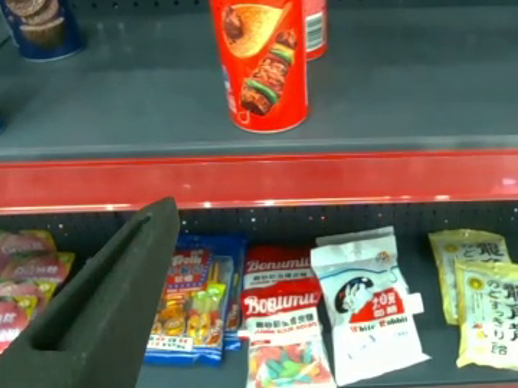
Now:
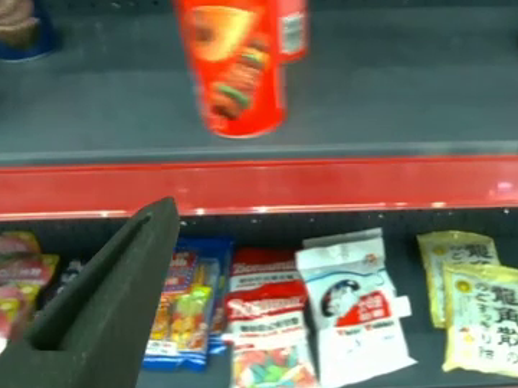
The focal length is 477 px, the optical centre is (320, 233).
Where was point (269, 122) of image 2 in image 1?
[296, 118]
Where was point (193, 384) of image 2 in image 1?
[210, 379]
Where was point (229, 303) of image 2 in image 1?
[244, 300]
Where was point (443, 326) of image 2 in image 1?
[456, 323]
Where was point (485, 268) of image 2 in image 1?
[497, 265]
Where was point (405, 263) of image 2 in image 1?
[417, 261]
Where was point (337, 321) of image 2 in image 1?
[351, 317]
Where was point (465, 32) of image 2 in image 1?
[480, 31]
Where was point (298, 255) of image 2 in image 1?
[312, 252]
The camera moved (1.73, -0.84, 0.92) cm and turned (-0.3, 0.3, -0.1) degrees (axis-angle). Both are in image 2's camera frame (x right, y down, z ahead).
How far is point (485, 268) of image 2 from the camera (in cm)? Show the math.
Match in image 1: (497, 265)
Lens distortion: small
Corrected for the turn = (497, 265) rotated by (0.3, -0.3, 0.1) degrees = (494, 263)
Shift in x = 494 - 485 = 9 px, too small to triangulate
Depth by eye ≈ 80.0 cm
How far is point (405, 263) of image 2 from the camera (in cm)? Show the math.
Match in image 1: (417, 261)
Lens distortion: small
Corrected for the turn = (417, 261) rotated by (0.3, -0.3, 0.1) degrees = (414, 259)
Shift in x = 414 - 405 = 9 px, too small to triangulate
Depth by eye ≈ 83.5 cm
